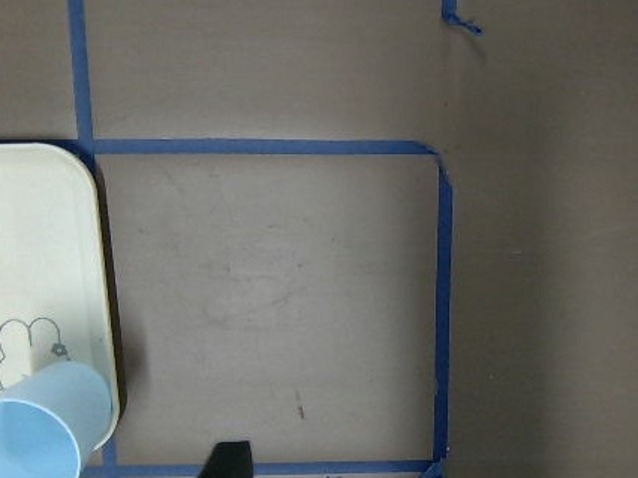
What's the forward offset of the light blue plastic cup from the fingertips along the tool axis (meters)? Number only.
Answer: 0.287
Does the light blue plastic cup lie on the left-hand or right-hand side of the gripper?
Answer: left
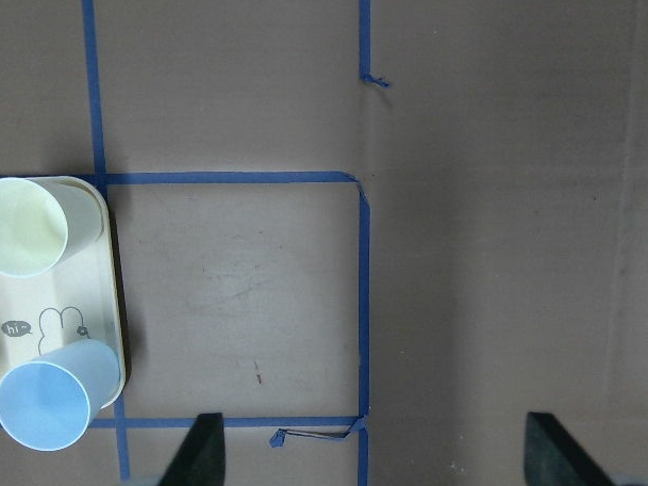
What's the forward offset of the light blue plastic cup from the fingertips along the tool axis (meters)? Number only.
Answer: 0.276
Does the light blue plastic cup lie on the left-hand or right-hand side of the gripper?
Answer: left
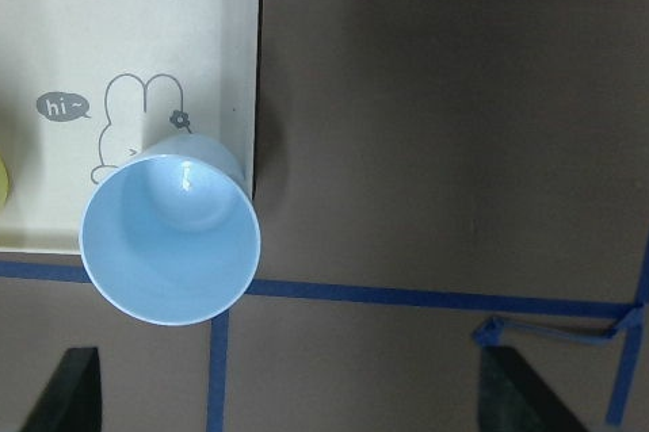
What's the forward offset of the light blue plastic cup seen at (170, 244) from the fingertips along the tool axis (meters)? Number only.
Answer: 0.168
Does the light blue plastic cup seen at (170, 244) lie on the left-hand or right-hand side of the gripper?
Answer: left
